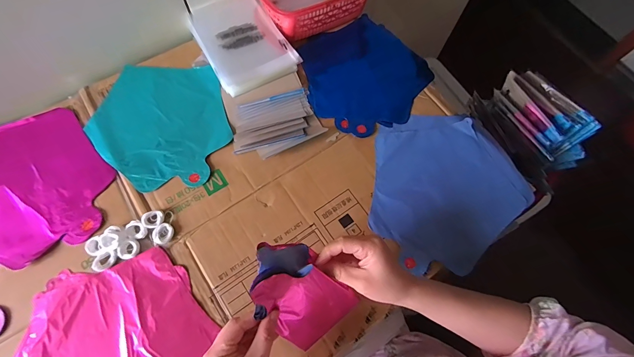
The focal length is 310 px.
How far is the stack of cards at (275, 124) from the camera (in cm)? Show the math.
Endpoints: (234, 152), (325, 127)
True size ≈ 15.3 cm
Size in the image = √((325 - 234)² + (152 - 127)²) = 94 px
Depth = focal length × true size / size in the image = 310 × 15.3 / 94 = 50.5 cm
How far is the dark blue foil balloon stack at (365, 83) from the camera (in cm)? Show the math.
Endpoints: (313, 111), (426, 61)
True size ≈ 22.8 cm
Size in the image = √((426 - 313)² + (111 - 61)²) = 124 px
Depth = focal length × true size / size in the image = 310 × 22.8 / 124 = 57.0 cm
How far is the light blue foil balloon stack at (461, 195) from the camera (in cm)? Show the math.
Endpoints: (372, 195), (534, 195)
True size ≈ 25.4 cm
Size in the image = 534 - 372 = 162 px
Depth = focal length × true size / size in the image = 310 × 25.4 / 162 = 48.6 cm
